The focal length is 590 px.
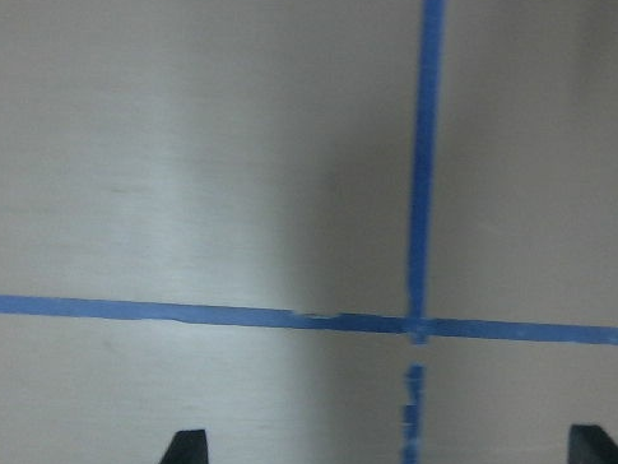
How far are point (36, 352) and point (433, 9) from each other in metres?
0.28

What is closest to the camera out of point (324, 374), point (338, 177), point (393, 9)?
point (393, 9)

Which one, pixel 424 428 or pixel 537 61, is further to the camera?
pixel 424 428

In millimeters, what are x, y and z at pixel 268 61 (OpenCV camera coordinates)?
(-19, -80, 278)

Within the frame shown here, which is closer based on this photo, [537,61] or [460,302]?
[537,61]

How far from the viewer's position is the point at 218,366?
0.33 meters

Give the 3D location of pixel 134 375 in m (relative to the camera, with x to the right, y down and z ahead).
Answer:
(-0.097, 0.080, 0.335)

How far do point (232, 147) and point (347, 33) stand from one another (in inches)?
3.03

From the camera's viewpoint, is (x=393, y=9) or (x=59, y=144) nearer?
(x=393, y=9)

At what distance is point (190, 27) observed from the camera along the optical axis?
27.6 centimetres

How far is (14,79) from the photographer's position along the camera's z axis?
0.951 ft

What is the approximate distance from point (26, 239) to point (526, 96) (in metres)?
0.26

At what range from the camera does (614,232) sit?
0.946 ft

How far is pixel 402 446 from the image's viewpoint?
1.099ft

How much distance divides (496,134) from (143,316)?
20.6 centimetres

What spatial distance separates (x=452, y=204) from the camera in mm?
291

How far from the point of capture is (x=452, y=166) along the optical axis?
11.23 inches

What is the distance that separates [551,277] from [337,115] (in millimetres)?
137

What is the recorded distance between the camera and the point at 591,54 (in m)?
0.27

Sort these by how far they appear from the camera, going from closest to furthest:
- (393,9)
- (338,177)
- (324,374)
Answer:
(393,9)
(338,177)
(324,374)

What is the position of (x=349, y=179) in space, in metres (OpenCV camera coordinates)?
(0.020, -0.026, 0.291)

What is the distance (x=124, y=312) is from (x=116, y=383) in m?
0.04

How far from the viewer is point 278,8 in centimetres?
27.0
